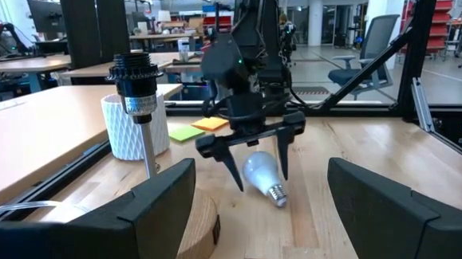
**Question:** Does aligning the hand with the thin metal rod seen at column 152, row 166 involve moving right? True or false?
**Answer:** false

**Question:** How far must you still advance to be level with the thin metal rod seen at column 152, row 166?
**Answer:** 15.9 cm

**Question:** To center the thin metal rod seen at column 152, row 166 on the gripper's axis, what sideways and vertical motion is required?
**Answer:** left by 11.1 cm and down by 8.8 cm

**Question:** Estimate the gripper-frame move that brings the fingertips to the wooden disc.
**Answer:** left by 5.5 cm, down by 15.4 cm and forward by 12.2 cm

